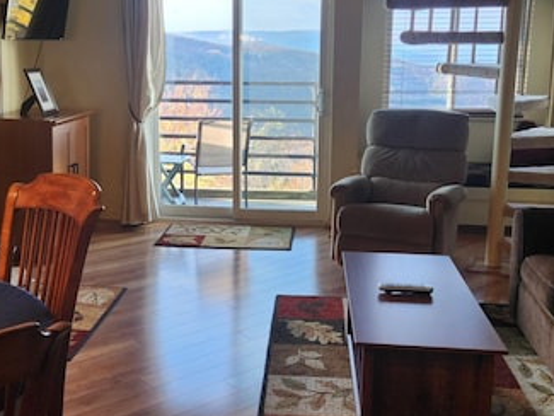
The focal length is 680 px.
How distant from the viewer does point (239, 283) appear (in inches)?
163

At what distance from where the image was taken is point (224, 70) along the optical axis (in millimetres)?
5374

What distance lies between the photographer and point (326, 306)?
381cm

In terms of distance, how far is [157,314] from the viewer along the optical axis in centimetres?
365

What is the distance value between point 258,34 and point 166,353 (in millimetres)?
2932

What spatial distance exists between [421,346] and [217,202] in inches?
143

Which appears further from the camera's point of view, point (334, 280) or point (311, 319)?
point (334, 280)

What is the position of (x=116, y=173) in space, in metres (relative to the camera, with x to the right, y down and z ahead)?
(-1.30, -0.28, 5.46)

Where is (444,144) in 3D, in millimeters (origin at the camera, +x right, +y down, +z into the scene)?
(1125, -436, 4683)

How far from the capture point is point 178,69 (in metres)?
5.42

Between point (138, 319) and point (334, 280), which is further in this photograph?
point (334, 280)

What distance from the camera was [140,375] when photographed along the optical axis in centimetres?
298

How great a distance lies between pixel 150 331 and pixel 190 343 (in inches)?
9.8

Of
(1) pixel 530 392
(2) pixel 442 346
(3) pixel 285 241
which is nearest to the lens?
(2) pixel 442 346

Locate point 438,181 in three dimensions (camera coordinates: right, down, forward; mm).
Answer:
(1081, -181, 4655)

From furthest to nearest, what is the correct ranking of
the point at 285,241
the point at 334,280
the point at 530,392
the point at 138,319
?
the point at 285,241, the point at 334,280, the point at 138,319, the point at 530,392

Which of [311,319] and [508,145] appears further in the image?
[508,145]

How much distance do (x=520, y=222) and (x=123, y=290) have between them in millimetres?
2198

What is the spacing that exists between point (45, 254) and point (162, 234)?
2965mm

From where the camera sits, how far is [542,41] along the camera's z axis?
20.0ft

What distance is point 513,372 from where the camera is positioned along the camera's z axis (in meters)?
3.09

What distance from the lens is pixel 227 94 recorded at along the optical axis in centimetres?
542

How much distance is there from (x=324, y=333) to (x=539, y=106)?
2633mm
